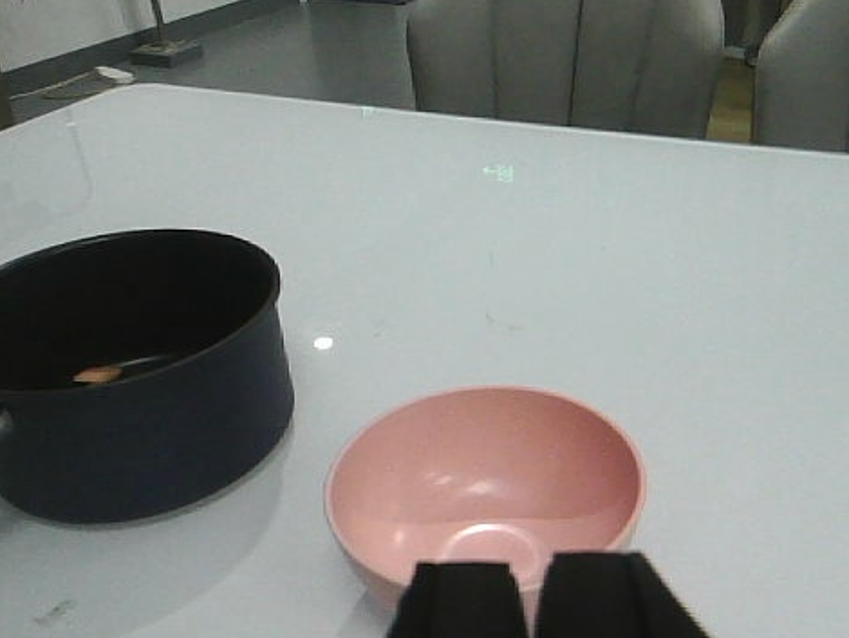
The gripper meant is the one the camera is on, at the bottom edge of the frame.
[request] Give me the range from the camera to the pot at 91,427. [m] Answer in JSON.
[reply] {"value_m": 0.398}
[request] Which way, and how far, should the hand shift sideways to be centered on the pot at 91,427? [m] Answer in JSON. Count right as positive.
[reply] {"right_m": -0.190}
